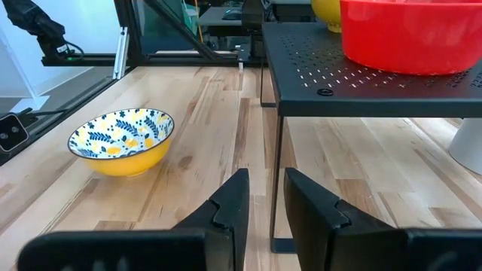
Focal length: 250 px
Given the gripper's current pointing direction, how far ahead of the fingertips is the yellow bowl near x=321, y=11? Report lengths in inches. Still 10.9 in.
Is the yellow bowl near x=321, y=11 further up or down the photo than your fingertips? In the photo, the yellow bowl near x=321, y=11 appears further up.
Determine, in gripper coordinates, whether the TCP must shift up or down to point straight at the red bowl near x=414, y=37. To aim directly at the red bowl near x=414, y=37, the end effector must shift, in its own frame, up.
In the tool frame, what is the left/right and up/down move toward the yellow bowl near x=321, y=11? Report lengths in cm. Move 9.5 cm to the right and 9.9 cm up.
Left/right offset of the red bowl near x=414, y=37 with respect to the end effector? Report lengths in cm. Close to 11.1 cm to the right.
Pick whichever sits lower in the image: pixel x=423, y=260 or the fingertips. Pixel x=423, y=260 is lower in the image.
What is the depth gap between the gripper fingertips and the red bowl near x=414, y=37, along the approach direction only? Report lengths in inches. 3.6 in ahead.
